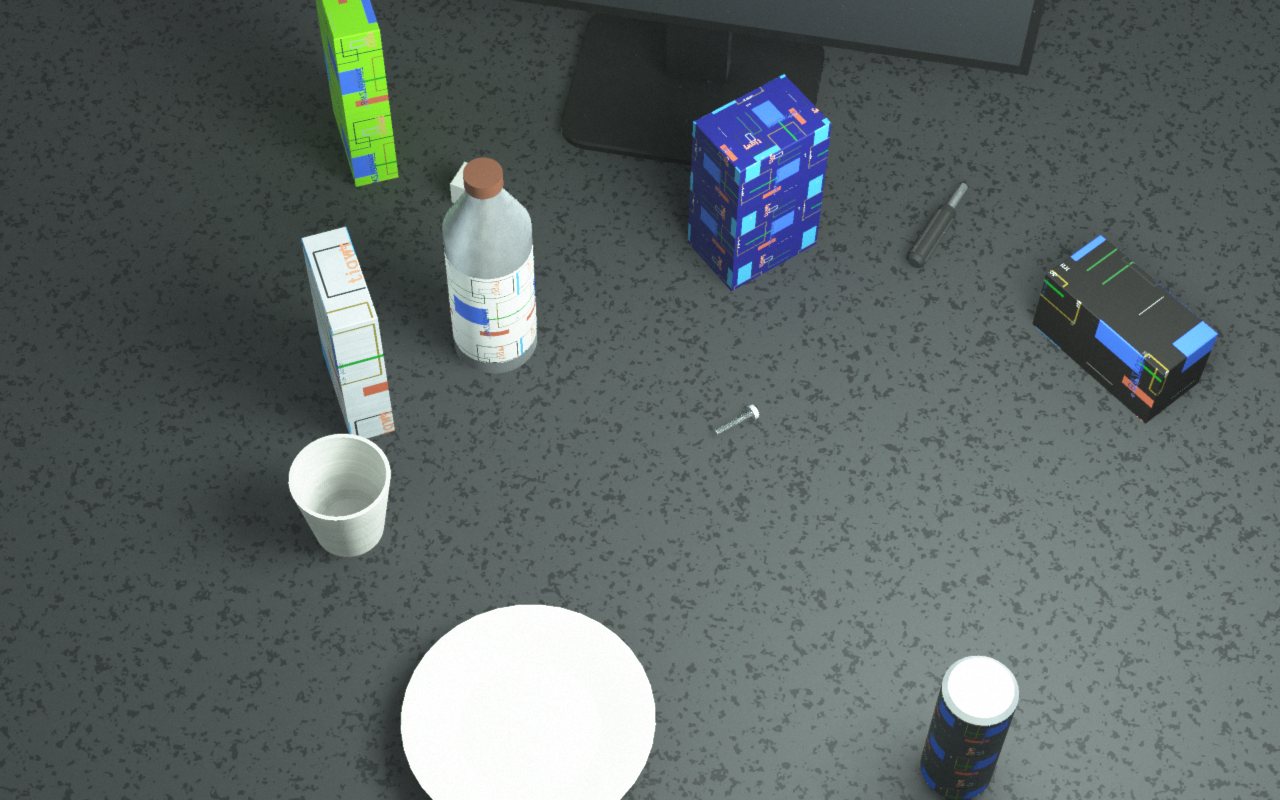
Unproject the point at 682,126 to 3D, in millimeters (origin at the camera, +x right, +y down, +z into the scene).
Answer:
(38, -243, 1940)

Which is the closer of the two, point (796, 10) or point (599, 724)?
point (599, 724)

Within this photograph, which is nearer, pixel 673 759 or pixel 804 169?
pixel 673 759

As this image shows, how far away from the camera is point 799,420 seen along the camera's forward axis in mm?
1781

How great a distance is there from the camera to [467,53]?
1.999 meters

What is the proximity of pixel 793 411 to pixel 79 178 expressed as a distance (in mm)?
661

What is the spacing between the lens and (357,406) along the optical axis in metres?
1.725

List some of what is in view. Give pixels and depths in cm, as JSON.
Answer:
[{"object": "cup", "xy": [342, 491], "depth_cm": 172.3}, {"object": "screwdriver", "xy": [934, 230], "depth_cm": 186.9}]

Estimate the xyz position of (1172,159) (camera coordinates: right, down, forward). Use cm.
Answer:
(47.2, -21.3, 193.8)

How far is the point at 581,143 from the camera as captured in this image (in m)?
1.930

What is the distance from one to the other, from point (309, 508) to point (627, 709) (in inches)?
11.65

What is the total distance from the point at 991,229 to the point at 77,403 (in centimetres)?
78.5

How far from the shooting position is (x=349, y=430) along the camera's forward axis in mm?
1752

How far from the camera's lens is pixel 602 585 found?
169.4 centimetres

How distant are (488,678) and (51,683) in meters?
0.328

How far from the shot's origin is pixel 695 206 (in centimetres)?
182.8

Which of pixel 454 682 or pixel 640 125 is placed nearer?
pixel 454 682

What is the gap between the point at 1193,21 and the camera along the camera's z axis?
2.031 meters
